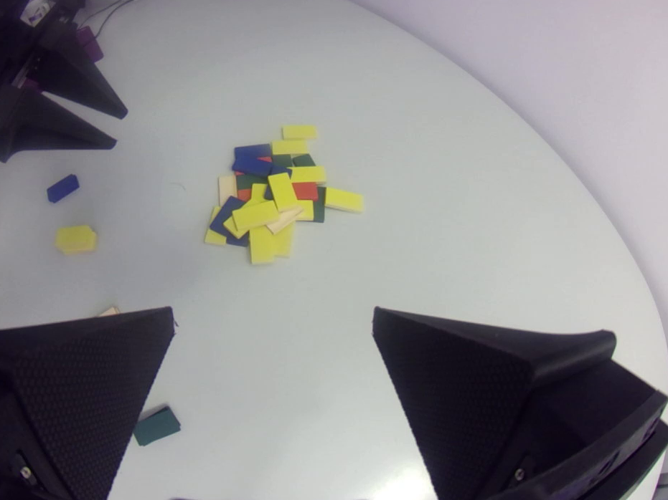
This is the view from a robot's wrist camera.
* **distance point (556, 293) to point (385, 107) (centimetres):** 35
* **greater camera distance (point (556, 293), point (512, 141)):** point (512, 141)
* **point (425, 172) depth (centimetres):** 39
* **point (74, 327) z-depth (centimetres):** 6
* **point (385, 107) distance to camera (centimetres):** 44
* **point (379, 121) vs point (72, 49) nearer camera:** point (72, 49)
